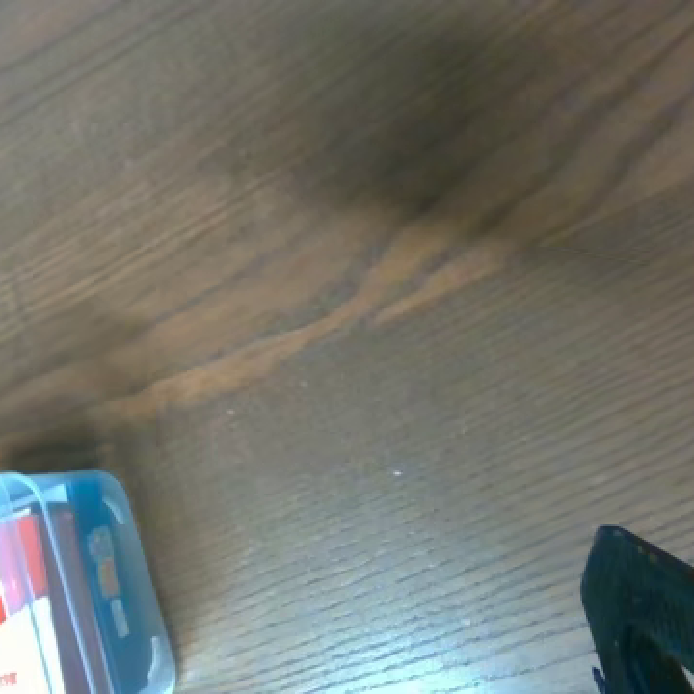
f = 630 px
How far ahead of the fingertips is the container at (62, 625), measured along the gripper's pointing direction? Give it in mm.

Approximately 106 millimetres.

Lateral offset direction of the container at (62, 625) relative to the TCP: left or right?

Left!

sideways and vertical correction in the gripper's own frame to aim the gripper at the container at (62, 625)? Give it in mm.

Left: 85 millimetres; down: 133 millimetres.

